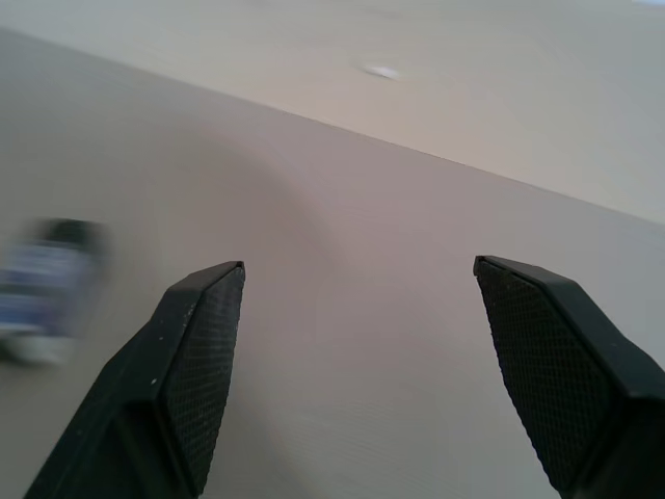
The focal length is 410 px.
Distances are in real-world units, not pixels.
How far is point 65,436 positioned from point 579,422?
0.074 m

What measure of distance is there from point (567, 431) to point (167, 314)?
0.069m

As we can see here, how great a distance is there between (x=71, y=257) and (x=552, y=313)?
132 millimetres

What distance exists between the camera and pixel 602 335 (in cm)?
6.3

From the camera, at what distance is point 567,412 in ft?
0.216

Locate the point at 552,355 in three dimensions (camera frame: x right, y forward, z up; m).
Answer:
(0.038, 0.069, -0.018)

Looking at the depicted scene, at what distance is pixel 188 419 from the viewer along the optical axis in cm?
6.5

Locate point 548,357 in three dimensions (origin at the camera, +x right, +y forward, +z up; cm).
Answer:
(3.9, 7.0, -1.9)

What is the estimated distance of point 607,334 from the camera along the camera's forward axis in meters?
0.064

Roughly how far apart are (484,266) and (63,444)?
8.9cm

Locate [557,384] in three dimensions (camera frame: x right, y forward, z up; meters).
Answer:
(0.039, 0.068, -0.023)

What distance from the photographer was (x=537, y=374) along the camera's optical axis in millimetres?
74

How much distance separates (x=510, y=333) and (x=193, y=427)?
64 millimetres

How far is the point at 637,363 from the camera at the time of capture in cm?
6.0

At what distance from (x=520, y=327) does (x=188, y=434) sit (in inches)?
2.49

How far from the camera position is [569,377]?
2.54 inches

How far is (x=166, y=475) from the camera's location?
0.202 ft

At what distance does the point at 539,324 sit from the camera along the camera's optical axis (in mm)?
73

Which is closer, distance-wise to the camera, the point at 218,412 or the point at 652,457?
the point at 652,457
